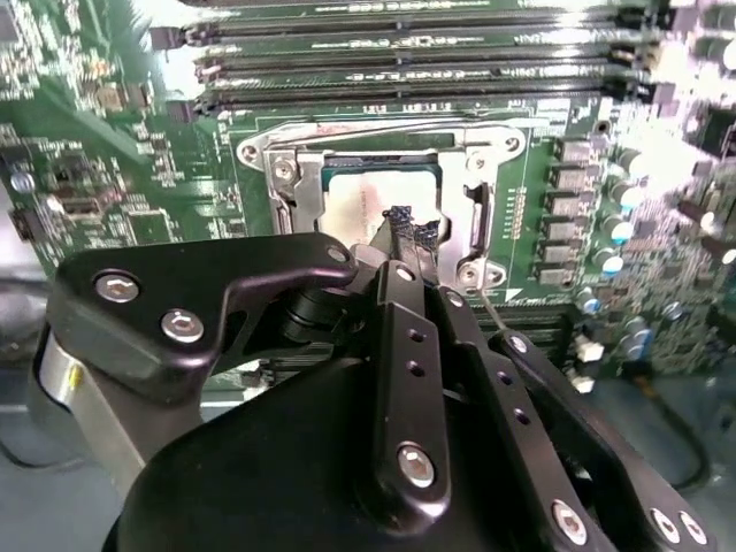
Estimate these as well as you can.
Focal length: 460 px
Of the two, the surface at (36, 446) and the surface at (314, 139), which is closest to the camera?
The surface at (314, 139).
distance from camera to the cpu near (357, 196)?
Around 166 mm.
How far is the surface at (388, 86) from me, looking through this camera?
Around 151 mm.
